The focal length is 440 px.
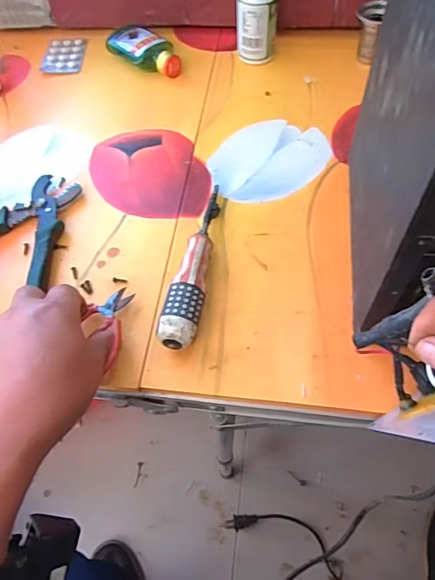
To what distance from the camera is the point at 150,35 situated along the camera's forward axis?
0.582 meters

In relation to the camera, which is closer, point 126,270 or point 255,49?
point 126,270

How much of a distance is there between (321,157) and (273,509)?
2.041 feet

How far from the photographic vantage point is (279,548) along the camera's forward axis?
2.500ft

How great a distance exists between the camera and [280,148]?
0.498 m

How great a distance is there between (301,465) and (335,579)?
0.594 feet

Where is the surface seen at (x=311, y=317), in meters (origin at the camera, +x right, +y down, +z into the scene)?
(0.082, 0.024, 0.380)

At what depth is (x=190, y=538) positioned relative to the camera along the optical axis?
77.2 centimetres

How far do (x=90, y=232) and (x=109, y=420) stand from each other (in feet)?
1.806

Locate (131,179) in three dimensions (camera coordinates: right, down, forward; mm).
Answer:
(-94, -122, 481)

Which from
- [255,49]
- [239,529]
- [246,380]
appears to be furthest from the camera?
[239,529]

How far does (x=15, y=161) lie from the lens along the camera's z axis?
51.3cm

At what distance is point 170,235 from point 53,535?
10.66 inches

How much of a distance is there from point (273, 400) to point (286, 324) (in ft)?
0.224

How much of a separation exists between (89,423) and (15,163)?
56.0 centimetres

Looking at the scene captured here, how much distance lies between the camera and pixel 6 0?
2.008 ft

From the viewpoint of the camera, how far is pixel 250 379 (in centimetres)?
35.1

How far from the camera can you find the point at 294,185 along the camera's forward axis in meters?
0.464

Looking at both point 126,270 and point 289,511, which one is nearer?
point 126,270

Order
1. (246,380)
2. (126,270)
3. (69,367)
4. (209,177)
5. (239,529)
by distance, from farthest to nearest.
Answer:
1. (239,529)
2. (209,177)
3. (126,270)
4. (246,380)
5. (69,367)

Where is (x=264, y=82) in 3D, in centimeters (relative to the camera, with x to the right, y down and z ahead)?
(6.0, -26.6, 56.2)

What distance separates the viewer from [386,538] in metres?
0.718

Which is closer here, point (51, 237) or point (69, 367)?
point (69, 367)
